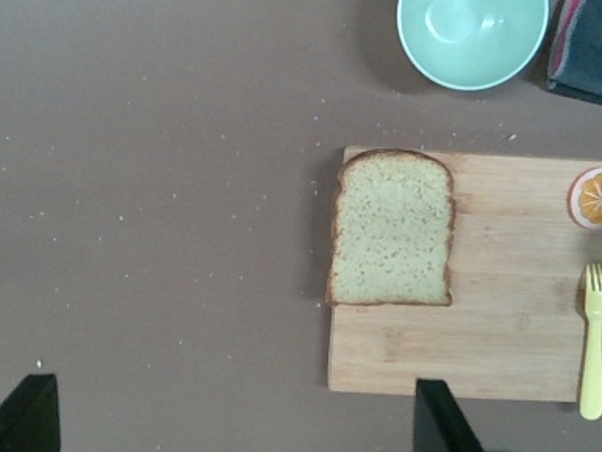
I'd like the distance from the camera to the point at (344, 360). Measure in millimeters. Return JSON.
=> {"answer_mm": 591}
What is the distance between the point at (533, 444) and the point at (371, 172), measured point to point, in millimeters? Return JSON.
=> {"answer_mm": 336}
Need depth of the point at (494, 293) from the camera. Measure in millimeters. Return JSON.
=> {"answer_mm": 575}
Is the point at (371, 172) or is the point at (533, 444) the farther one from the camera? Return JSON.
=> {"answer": "point at (533, 444)"}
